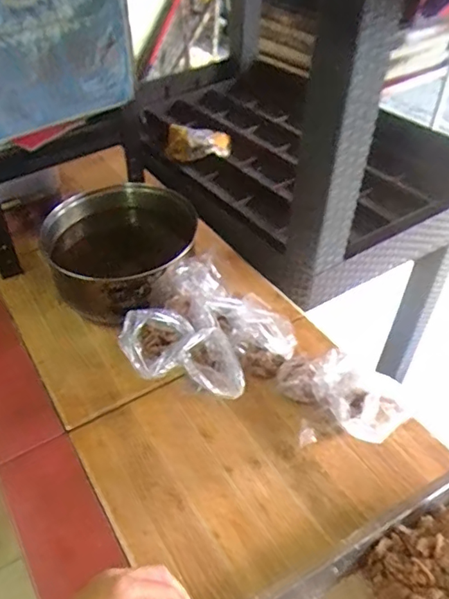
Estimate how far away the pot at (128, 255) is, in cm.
85.5
